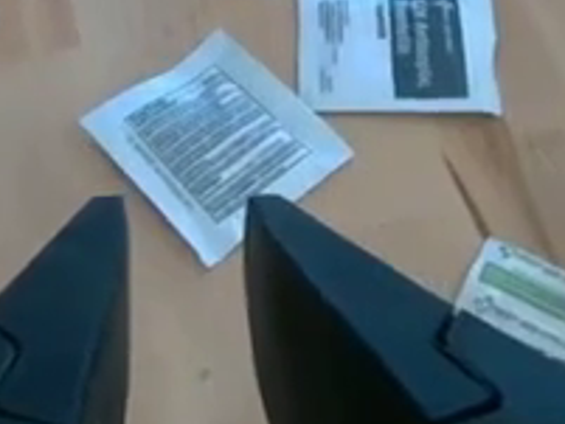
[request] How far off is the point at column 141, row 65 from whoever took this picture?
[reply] 26.8 centimeters.
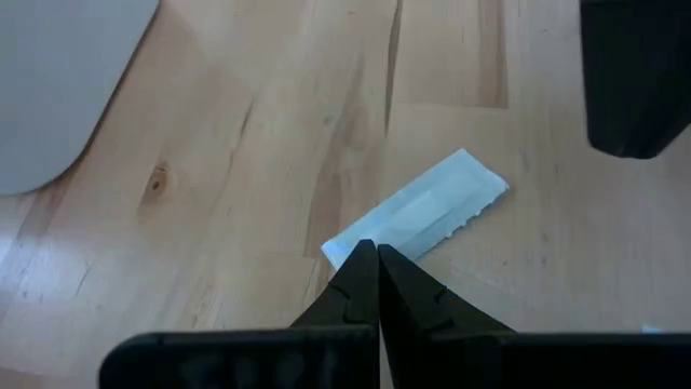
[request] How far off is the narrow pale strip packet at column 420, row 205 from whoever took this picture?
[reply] 11.6 centimeters.
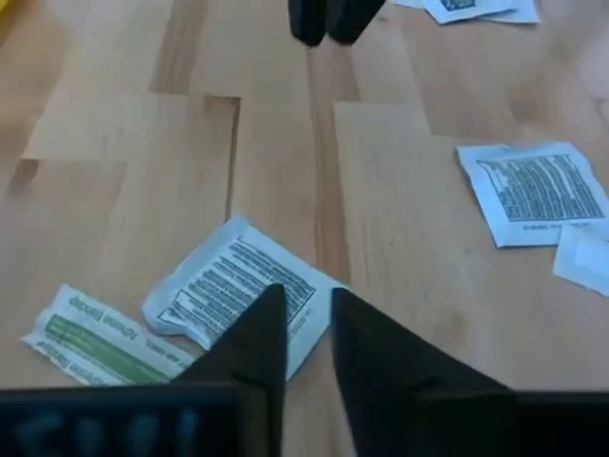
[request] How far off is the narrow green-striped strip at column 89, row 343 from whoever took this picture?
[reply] 12.1 centimeters.
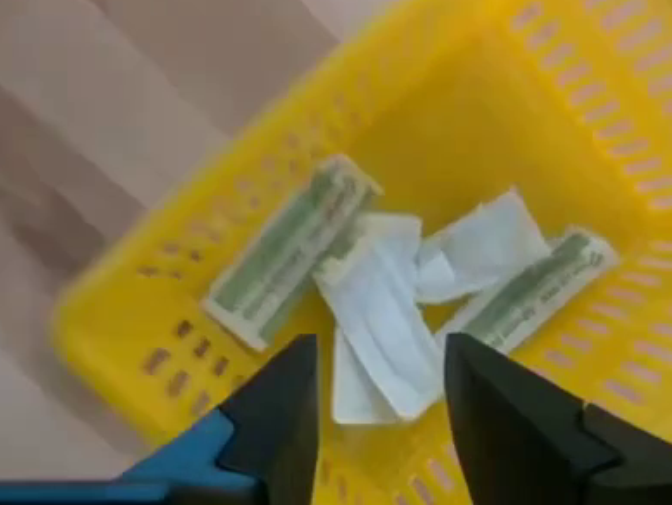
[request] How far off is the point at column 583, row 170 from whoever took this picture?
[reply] 17.5 centimeters.
